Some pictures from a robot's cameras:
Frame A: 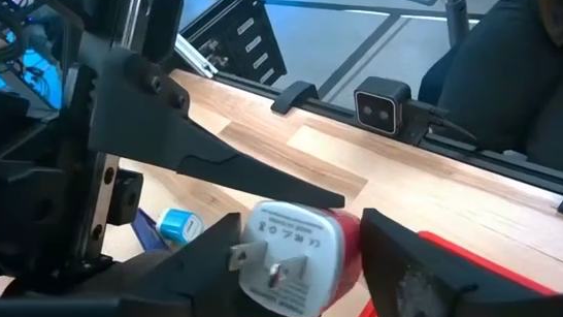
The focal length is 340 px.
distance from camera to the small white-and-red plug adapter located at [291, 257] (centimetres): 9.0
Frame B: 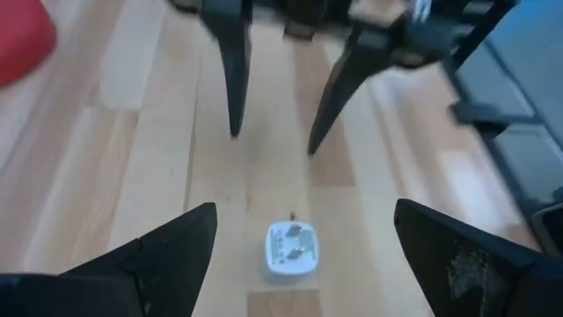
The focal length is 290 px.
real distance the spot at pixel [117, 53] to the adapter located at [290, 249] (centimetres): 25.0
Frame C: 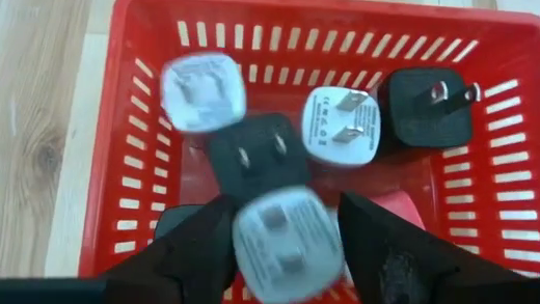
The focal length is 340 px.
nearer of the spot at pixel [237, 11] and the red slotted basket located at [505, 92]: spot at pixel [237, 11]
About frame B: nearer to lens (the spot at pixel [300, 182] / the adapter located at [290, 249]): adapter located at [290, 249]
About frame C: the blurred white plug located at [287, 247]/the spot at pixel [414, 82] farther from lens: spot at pixel [414, 82]
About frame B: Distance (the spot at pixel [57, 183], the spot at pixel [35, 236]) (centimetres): 3.7
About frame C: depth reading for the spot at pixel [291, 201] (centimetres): 9.7
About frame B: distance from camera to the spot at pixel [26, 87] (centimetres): 23.4
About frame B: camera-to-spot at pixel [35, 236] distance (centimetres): 17.5
